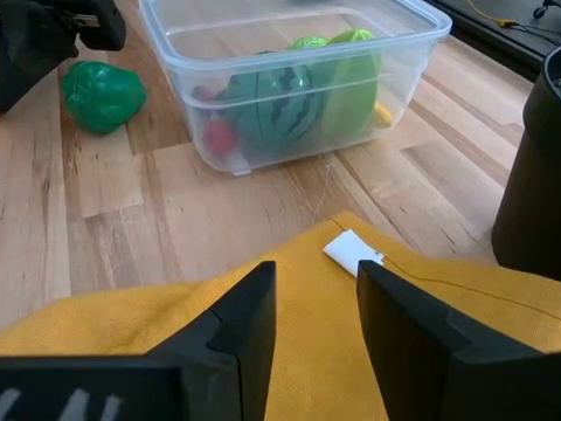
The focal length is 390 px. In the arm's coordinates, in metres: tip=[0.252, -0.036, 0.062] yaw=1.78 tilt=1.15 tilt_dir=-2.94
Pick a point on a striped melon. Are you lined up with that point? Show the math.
Striped melon: at (272, 98)
Spot straight below the gripper: (305, 379)
Offset right in the image ≈ -0.017 m
Offset up in the image ≈ 0.132 m
Image right, in the arm's axes = (cos(yaw), sin(yaw)) = (cos(1.78), sin(1.78)) = (-0.208, 0.978)
Image up, in the arm's axes = (-sin(yaw), cos(yaw)) = (-0.978, -0.208)
Move = offset right × image right + offset up × image up = -0.017 × (-0.208, 0.978) + 0.132 × (-0.978, -0.208) = (-0.126, -0.044) m
New position = tip + move = (0.252, -0.036) + (-0.126, -0.044) = (0.126, -0.080) m
Distance to move = √((-0.126)² + (-0.044)²) = 0.133 m
Lined up (within 0.02 m)? 0.133 ≥ 0.02, so no
